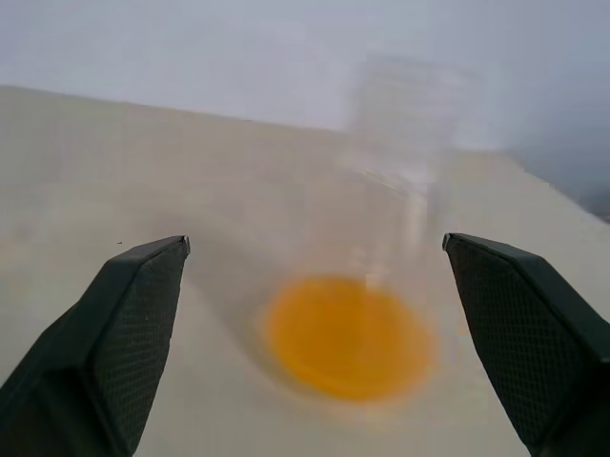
Measured in 3D, the distance from pixel 523,367 to pixel 156,257 is 0.075 m.
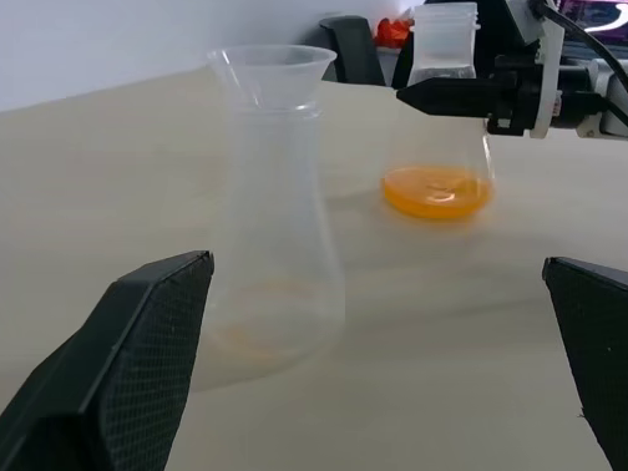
Measured in 3D, the distance from pixel 586,409 to pixel 156,456 is 0.069 m.
